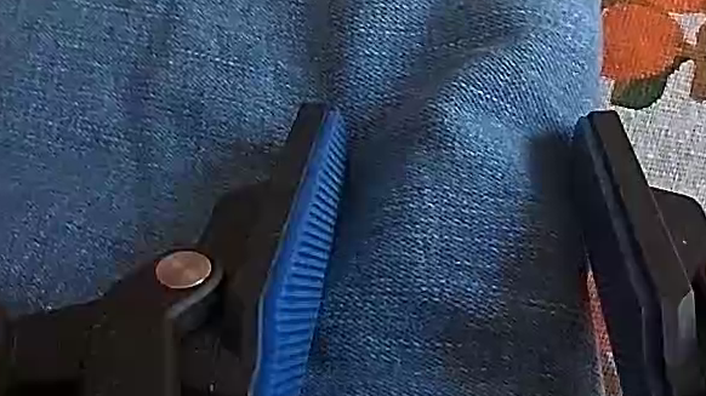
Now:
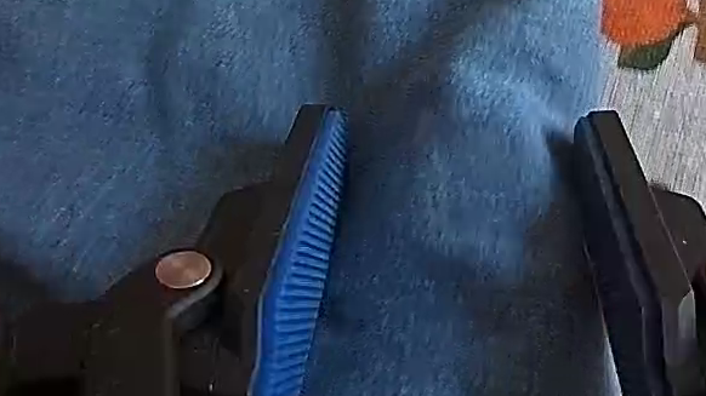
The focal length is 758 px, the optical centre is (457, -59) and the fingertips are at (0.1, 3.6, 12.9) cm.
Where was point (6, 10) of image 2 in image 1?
out of view
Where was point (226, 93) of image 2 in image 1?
[208, 124]
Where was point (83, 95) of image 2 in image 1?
[58, 123]
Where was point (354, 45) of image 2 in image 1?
[343, 77]
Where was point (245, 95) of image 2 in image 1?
[228, 125]
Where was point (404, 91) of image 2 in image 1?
[394, 124]
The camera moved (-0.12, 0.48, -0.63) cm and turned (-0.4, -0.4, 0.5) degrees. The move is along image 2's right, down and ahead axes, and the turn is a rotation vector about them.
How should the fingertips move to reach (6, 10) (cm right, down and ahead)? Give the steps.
In image 1: out of view, so can't triangulate
Depth: about 14.8 cm
Right of the camera: about -10.1 cm
Down from the camera: about 1.5 cm
Offset = (right, down, depth) - fingertips = (-10.1, 1.5, 14.8) - (0.1, 3.6, 12.9) = (-10.2, -2.1, 1.9) cm
Would the fingertips close on that exact spot? no
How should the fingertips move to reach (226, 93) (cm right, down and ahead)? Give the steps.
In image 1: (208, 124)
Lens distortion: too large to triangulate
Depth: about 13.4 cm
Right of the camera: about -4.3 cm
Down from the camera: about 2.8 cm
Offset = (right, down, depth) - fingertips = (-4.3, 2.8, 13.4) - (0.1, 3.6, 12.9) = (-4.4, -0.8, 0.5) cm
Would the fingertips close on that exact spot? maybe
